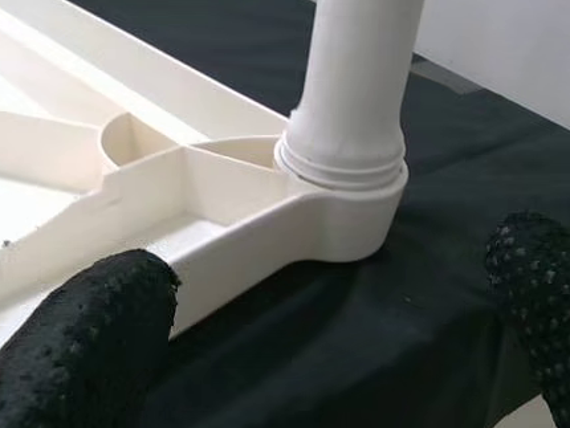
Estimate the true distance between the spot at (122, 355) and the spot at (366, 29).
[A] 29.7 centimeters
[B] 15.6 centimeters
B
What's the distance from my viewpoint to the spot at (399, 194)?
[A] 16.2 centimeters
[B] 23.1 centimeters
B
What's the length of the vector from the spot at (399, 194) to the spot at (77, 371)?
[A] 31.3 centimeters
[B] 18.4 centimeters
[C] 10.9 centimeters
[D] 53.2 centimeters
B
Determine whether the spot at (122, 355) or the spot at (155, 188) is closer to the camera.
[A] the spot at (155, 188)
[B] the spot at (122, 355)
B
How much is the distance from the spot at (483, 172) to the spot at (155, 188)?
[A] 13.2 centimeters
[B] 21.2 centimeters
B
